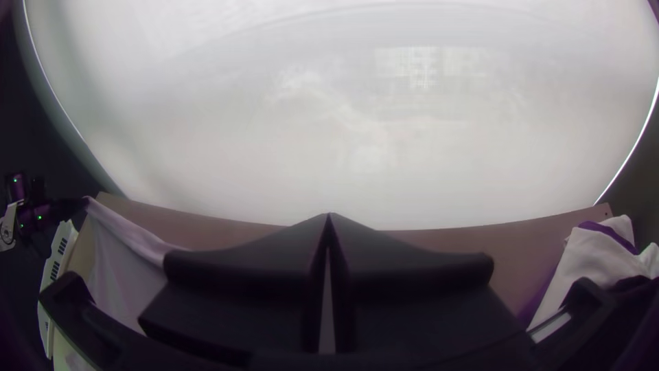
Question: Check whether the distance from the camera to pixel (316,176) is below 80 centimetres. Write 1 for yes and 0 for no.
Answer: 1

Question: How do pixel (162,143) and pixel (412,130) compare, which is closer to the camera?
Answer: Pixel (412,130)

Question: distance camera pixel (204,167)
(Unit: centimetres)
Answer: 52.6 centimetres

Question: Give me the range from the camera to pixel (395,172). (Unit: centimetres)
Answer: 39.9 centimetres

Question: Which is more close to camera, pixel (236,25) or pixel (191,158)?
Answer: Pixel (236,25)

